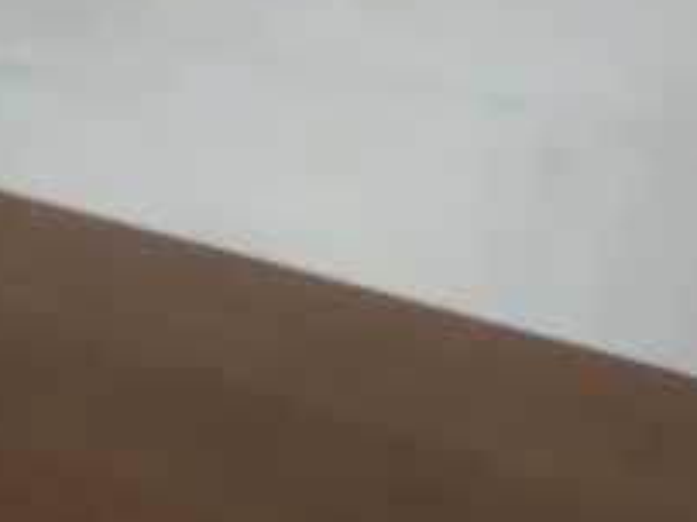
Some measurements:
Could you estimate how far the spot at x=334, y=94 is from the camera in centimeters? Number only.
62.9
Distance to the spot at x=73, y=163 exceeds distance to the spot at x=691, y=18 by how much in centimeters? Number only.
12.3
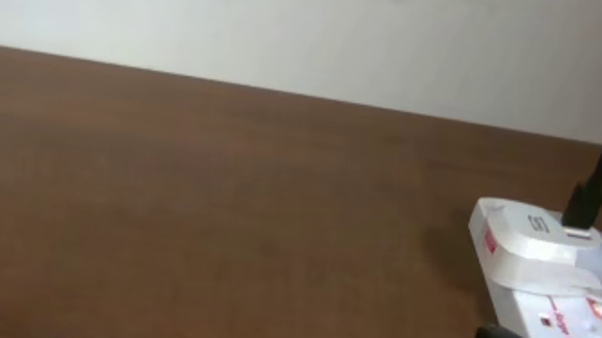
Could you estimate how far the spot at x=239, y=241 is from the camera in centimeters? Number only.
40.2
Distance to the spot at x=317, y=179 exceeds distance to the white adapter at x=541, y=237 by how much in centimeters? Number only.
12.4
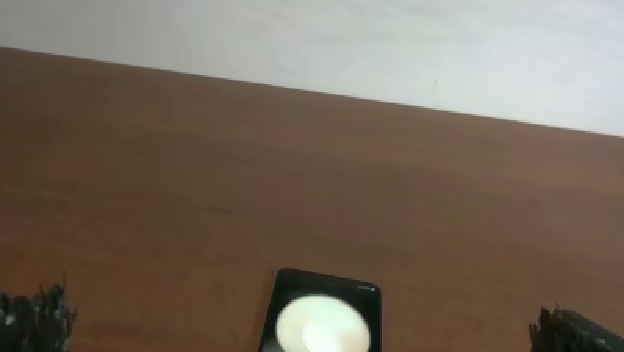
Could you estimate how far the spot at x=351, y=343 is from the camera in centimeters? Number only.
30.3
